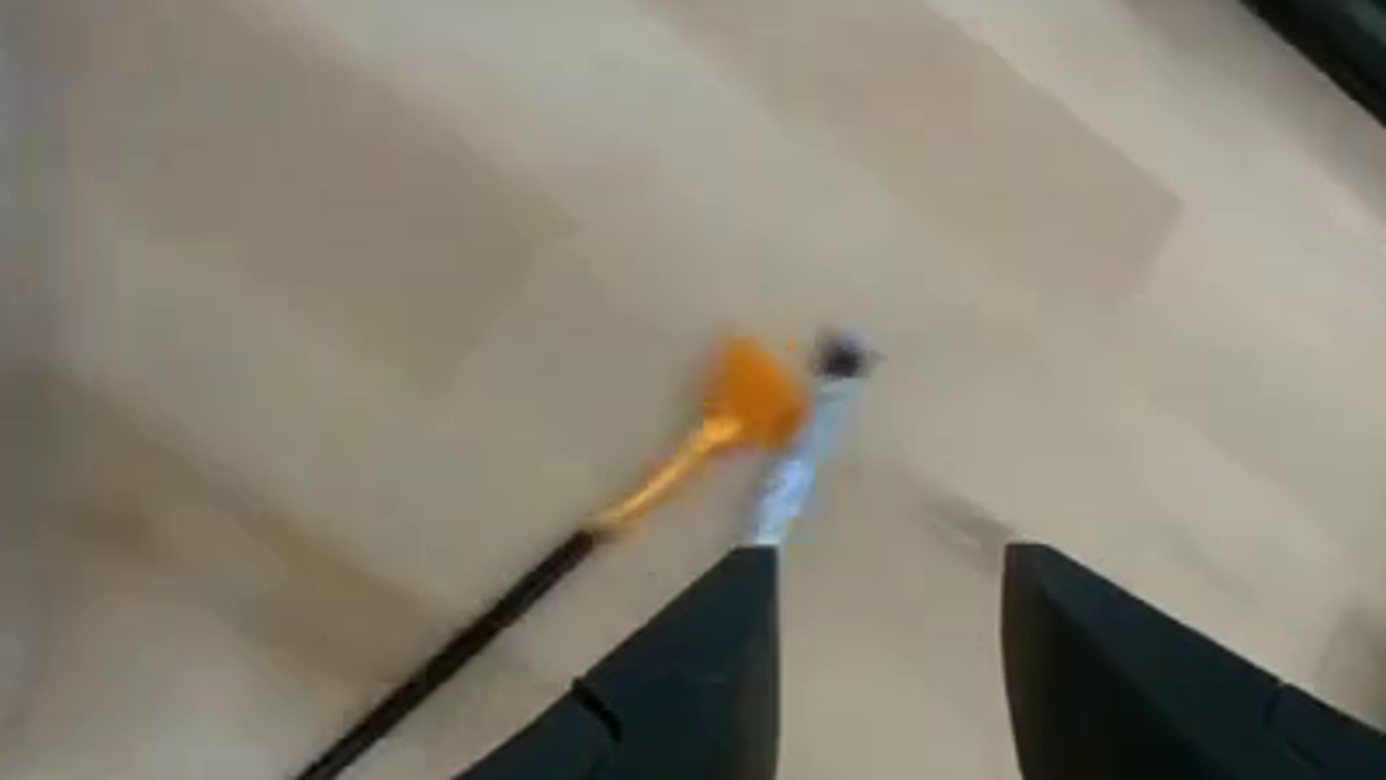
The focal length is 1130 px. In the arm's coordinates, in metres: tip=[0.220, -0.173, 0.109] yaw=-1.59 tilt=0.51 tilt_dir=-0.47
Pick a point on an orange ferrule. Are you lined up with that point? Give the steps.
Orange ferrule: at (684, 459)
Going straight down, the gripper lands at: (712, 558)
Gap right in the image ≈ -0.006 m
Gap up in the image ≈ 0.020 m
Image right, in the arm's axes = (cos(yaw), sin(yaw)) = (cos(-1.59), sin(-1.59)) = (-0.019, -1.000)
Image up, in the arm's axes = (-sin(yaw), cos(yaw)) = (1.000, -0.019)
Move = gap right × image right + gap up × image up = -0.006 × (-0.019, -1.000) + 0.020 × (1.000, -0.019) = (0.020, 0.006) m
New position = tip + move = (0.220, -0.173) + (0.020, 0.006) = (0.240, -0.167) m
Length of the move = √(0.020² + 0.006²) = 0.021 m
Lined up (within 0.02 m)? 0.021 ≥ 0.02, so no
